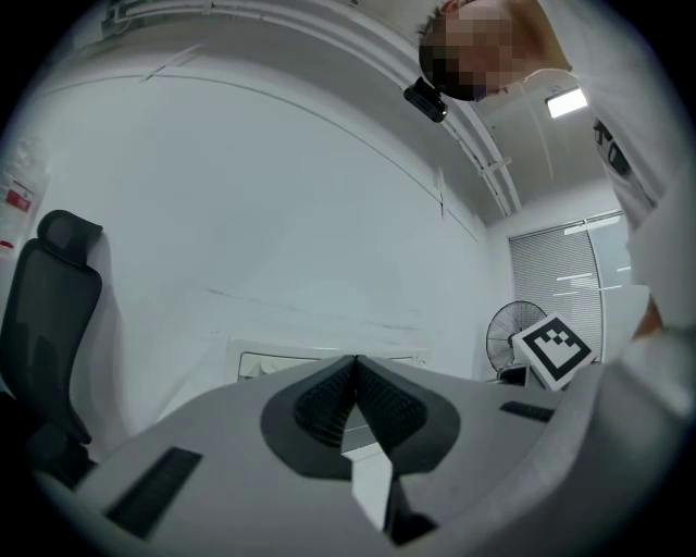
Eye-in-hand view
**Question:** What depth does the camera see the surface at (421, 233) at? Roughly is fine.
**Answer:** about 104 centimeters

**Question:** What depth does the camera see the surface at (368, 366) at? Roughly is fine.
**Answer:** about 9 centimeters

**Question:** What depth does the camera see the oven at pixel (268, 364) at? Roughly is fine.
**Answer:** about 19 centimeters

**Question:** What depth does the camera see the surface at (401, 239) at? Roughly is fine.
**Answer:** about 92 centimeters

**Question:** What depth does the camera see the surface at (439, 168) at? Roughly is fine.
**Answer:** about 147 centimeters

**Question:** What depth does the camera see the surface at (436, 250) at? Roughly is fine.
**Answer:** about 111 centimeters

